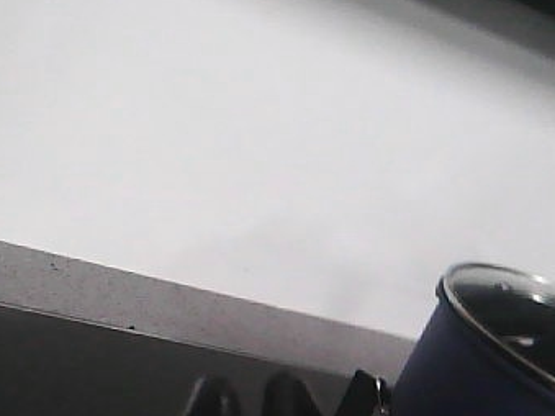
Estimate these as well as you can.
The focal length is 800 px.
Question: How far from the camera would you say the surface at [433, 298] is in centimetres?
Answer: 71.6 cm

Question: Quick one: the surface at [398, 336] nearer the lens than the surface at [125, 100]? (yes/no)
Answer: no

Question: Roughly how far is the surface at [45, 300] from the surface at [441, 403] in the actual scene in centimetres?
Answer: 27.7 cm

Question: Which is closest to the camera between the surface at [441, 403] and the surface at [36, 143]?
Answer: the surface at [441, 403]

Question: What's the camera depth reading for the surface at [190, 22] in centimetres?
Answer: 56.0 cm

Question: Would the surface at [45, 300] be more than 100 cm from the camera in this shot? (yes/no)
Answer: no

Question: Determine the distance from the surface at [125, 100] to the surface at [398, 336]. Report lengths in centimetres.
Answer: 32.1 cm

